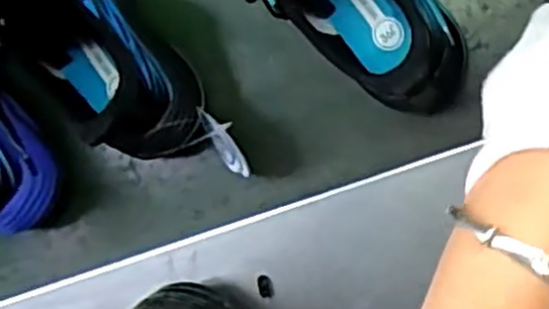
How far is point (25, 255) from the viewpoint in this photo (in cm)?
58.0

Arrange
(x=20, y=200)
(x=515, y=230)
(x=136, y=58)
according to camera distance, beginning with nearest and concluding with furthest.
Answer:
(x=515, y=230) → (x=136, y=58) → (x=20, y=200)

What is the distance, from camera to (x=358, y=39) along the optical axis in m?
0.446

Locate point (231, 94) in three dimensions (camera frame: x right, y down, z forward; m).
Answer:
(-0.027, -0.041, 0.520)

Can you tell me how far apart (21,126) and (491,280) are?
36.8cm

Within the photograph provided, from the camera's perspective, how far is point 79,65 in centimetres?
51.9

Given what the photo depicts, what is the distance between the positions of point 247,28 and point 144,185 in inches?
5.03

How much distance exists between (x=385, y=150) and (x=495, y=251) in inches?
8.58

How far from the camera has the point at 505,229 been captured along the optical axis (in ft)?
0.892

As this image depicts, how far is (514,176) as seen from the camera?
28.2cm

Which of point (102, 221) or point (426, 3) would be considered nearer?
point (426, 3)

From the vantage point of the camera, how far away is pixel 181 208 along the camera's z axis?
1.735 ft

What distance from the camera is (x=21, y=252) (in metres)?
0.580

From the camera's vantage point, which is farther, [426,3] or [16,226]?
[16,226]

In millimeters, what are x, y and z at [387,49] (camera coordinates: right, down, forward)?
(67, -63, 441)

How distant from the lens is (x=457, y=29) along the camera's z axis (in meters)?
0.457

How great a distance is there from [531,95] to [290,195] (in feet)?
0.755

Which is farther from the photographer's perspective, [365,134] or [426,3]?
[365,134]

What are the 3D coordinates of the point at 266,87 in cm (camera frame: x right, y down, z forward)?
(-0.4, -4.5, 51.3)

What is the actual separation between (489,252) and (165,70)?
28.1 cm

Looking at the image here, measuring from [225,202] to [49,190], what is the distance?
0.385 feet

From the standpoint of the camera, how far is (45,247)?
1.882ft

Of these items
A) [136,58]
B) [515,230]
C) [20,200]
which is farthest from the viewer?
[20,200]
